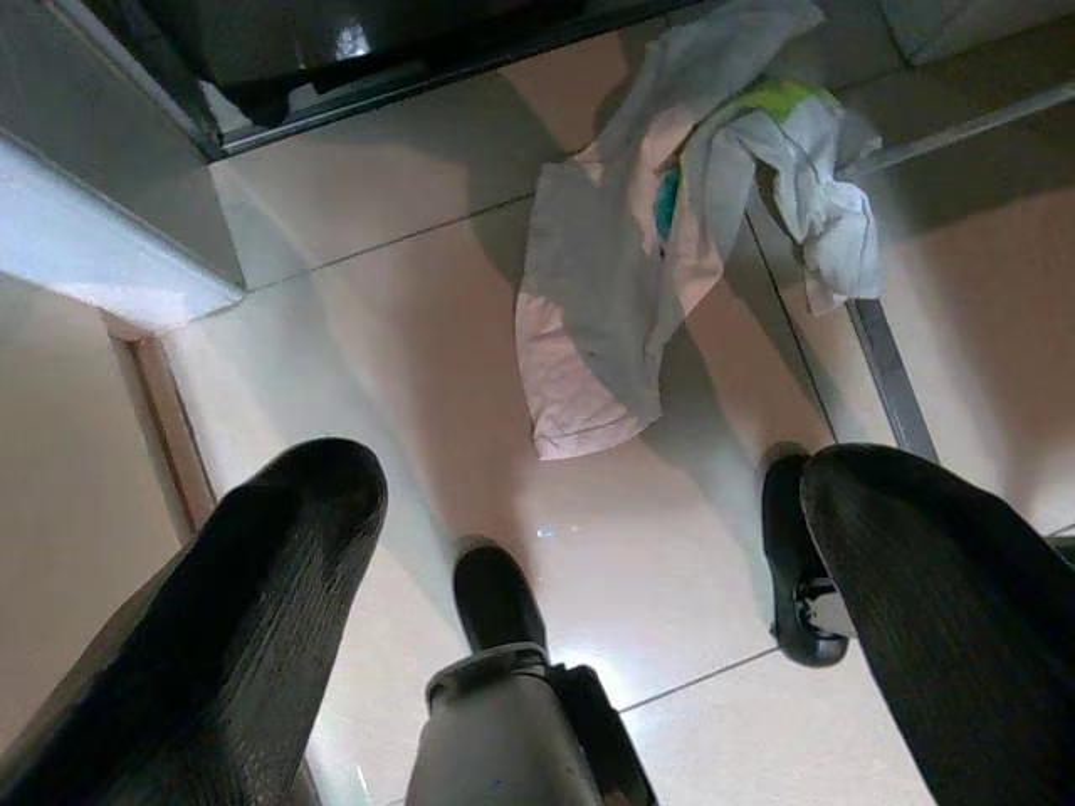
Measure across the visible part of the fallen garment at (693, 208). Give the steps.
True size: about 34.9 cm
Edges: (516, 312), (855, 115)
Size in pixels = sqrt((855 - 516)^2 + (312 - 115)^2) = 392 px
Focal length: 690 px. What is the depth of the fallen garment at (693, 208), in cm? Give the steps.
Depth = focal length * true size / size in pixels = 690 * 34.9 / 392 = 61.4 cm
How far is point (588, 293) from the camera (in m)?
0.627
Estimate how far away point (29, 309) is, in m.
0.439
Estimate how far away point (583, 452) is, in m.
0.633
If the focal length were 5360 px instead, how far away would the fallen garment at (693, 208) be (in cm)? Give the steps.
Depth = focal length * true size / size in pixels = 5360 * 34.9 / 392 = 477.2 cm
